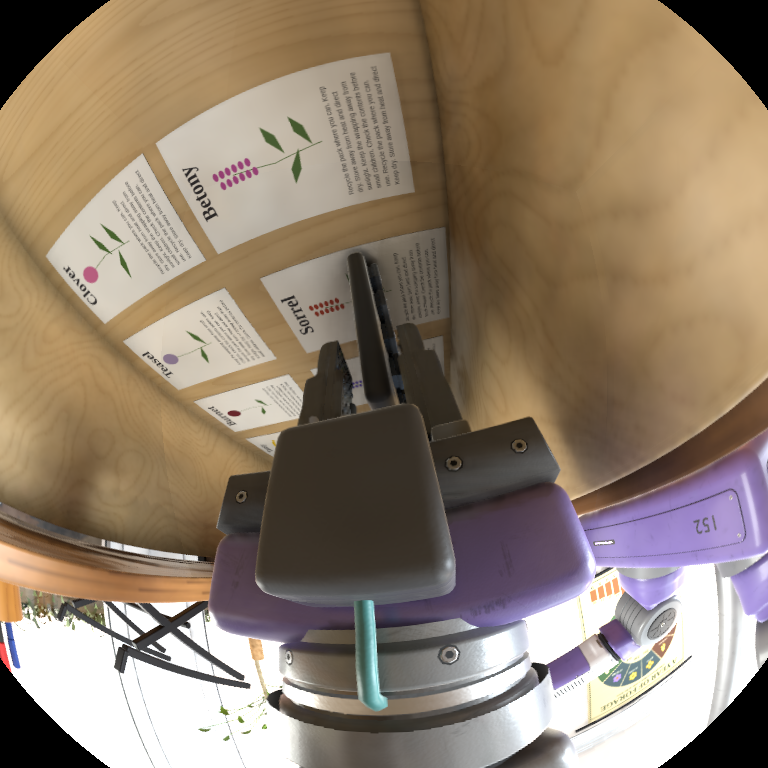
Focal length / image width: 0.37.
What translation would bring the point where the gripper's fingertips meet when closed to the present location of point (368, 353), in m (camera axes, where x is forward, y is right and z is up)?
(-0.018, -0.002, -0.002)

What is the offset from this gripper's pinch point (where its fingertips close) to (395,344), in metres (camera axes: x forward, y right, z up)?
(0.027, 0.014, 0.009)

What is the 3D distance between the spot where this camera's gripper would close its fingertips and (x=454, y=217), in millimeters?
113

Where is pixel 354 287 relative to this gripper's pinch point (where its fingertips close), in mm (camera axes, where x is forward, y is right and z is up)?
(13, -12, 43)

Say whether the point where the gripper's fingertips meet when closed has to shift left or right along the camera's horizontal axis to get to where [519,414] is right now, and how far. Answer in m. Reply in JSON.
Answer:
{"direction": "right", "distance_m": 0.085}

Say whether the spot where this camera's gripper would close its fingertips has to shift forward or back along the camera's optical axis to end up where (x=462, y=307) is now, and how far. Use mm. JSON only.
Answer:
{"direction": "forward", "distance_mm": 64}

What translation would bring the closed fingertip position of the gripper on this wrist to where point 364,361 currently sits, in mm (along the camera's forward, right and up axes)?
(-19, -3, -6)

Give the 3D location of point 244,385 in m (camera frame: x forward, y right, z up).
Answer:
(0.309, -0.165, -0.002)

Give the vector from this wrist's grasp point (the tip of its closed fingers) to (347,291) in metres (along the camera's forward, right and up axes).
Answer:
(0.070, -0.024, 0.060)

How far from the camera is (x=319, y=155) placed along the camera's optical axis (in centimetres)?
13.1

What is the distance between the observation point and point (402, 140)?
5.10 inches

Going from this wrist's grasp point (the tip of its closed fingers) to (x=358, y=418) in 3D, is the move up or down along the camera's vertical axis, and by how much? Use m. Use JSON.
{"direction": "down", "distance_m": 0.024}

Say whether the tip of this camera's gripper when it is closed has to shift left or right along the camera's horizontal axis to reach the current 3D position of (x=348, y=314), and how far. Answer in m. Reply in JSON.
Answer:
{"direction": "left", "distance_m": 0.026}

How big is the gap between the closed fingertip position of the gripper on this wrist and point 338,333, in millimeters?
120

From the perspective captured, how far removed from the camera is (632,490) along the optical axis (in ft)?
0.21

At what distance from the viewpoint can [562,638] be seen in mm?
878

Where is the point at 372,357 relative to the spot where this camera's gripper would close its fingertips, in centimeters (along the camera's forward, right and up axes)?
(-1.9, 0.1, -0.4)

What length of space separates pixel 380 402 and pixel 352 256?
119 mm
